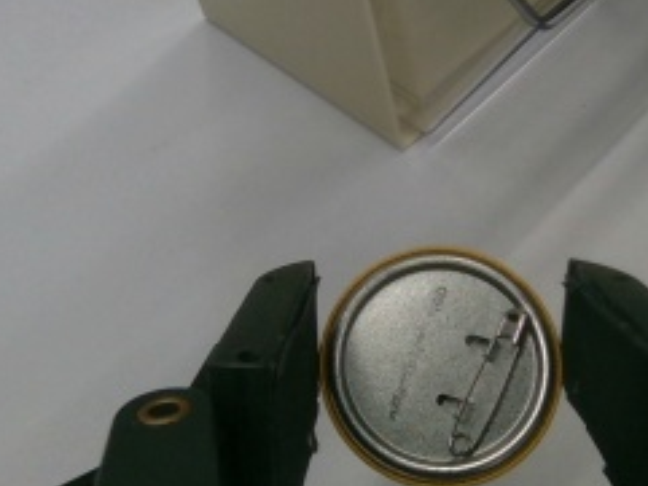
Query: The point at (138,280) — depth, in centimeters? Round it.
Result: 21 cm.
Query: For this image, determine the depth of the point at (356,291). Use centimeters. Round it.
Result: It's about 10 cm away.
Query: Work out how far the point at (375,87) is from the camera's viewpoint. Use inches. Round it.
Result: The point at (375,87) sits about 9 in away.
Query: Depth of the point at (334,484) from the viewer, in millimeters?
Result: Somewhere near 168 mm.
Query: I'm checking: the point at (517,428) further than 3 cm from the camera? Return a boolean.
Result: True
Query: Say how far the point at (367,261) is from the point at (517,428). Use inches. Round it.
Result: Somewhere around 5 in.
